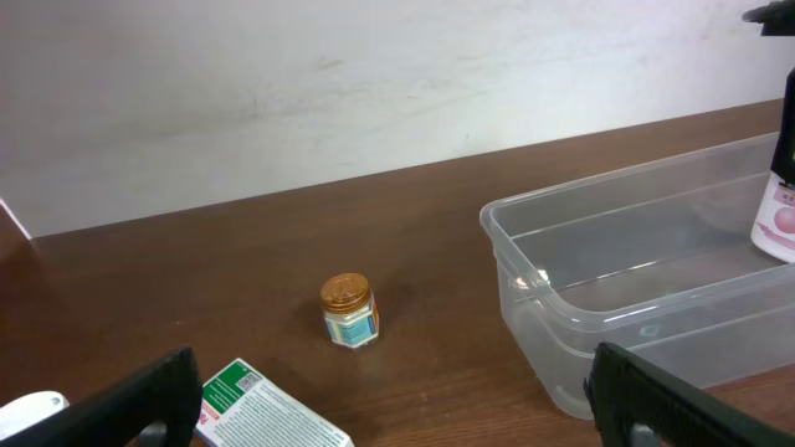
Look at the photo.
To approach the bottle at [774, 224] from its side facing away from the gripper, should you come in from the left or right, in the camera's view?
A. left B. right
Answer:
B
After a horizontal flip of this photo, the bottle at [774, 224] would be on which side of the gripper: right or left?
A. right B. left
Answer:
B
